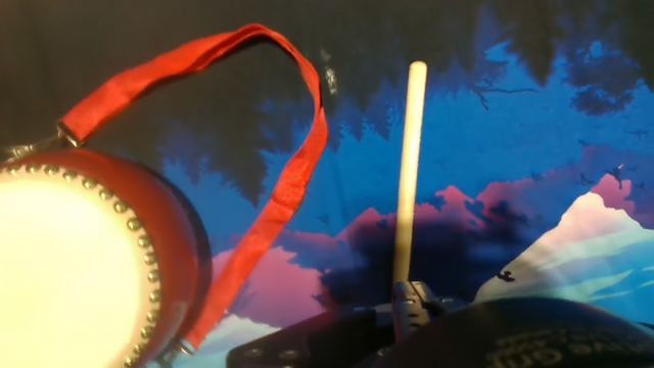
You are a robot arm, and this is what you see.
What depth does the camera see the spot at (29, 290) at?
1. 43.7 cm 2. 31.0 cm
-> 2
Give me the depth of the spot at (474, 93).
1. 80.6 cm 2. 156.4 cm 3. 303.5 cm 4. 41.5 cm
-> 4
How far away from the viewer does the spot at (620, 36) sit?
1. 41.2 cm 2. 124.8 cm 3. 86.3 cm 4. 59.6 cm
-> 1
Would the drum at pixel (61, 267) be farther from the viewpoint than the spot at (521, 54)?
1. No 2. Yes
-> 1
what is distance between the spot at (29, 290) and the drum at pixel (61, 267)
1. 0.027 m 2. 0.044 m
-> 1
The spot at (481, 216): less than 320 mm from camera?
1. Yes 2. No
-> 2
